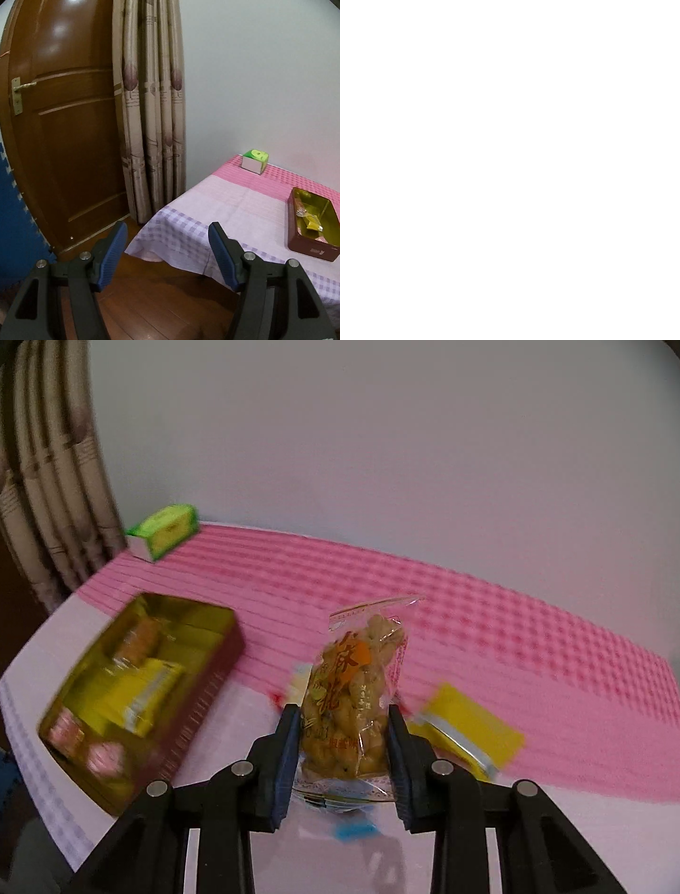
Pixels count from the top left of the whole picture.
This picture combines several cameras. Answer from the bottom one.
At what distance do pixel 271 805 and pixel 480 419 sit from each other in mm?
414

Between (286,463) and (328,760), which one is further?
(286,463)

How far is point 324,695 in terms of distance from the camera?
0.347 ft

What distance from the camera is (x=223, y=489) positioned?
51.3 cm

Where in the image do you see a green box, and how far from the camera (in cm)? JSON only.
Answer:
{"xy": [166, 529], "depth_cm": 47.2}

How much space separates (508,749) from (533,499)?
1.027 ft

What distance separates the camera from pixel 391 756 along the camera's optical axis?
0.279 feet

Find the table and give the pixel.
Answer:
(583,825)

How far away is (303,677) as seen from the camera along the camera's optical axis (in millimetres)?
246

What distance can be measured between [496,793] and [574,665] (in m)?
0.347

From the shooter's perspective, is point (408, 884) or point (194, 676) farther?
point (194, 676)

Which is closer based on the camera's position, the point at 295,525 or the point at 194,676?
the point at 194,676

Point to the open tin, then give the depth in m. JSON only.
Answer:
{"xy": [201, 695], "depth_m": 0.239}

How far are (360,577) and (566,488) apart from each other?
12.89 inches

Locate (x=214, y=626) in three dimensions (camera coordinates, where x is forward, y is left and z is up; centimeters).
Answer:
(31.2, 14.4, -1.0)

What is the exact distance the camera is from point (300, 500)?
46.4cm

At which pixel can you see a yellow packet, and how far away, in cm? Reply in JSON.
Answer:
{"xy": [474, 733], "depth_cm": 21.5}

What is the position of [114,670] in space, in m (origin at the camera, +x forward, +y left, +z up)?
(0.275, 0.279, -0.059)

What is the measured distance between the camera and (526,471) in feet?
0.939

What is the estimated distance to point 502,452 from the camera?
287 mm

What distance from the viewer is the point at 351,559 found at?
443 millimetres
